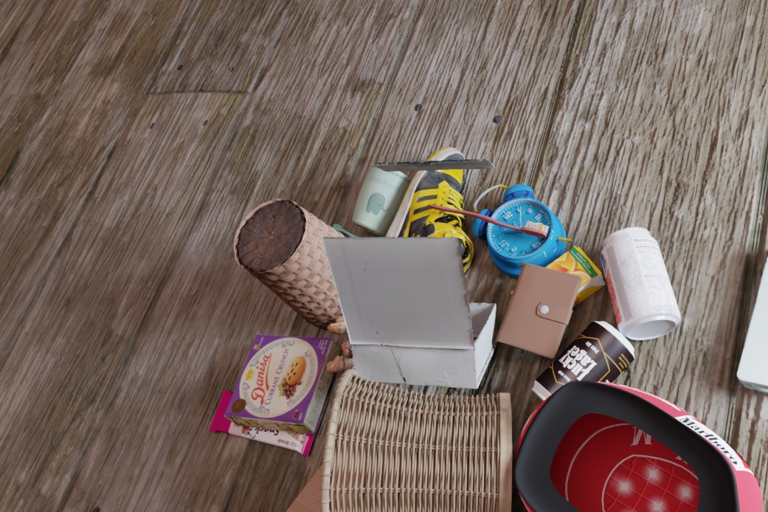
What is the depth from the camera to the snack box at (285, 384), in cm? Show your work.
Opposite edges: (232, 392), (328, 392)
Real span across the line of sight ≈ 14.9 cm
Span in pixels = 328 - 232 = 96 px
Focal length ≈ 680 px
Distance = focal length · real span / span in pixels = 680 · 14.9 / 96 = 105.5 cm
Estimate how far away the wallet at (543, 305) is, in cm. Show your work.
Opposite edges: (553, 269), (524, 350)
Real span across the line of sight ≈ 11.7 cm
Span in pixels = √((553 - 524)² + (350 - 269)²) = 86 px
Distance = focal length · real span / span in pixels = 680 · 11.7 / 86 = 92.5 cm
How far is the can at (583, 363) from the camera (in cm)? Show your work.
Opposite edges: (613, 326), (541, 400)
Real span across the line of sight ≈ 13.3 cm
Span in pixels = √((613 - 541)² + (400 - 326)²) = 103 px
Distance = focal length · real span / span in pixels = 680 · 13.3 / 103 = 87.8 cm
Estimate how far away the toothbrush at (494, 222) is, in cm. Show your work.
Opposite edges: (429, 204), (547, 235)
Real span across the line of sight ≈ 17.6 cm
Span in pixels = √((547 - 429)² + (235 - 204)²) = 122 px
Distance = focal length · real span / span in pixels = 680 · 17.6 / 122 = 98.1 cm
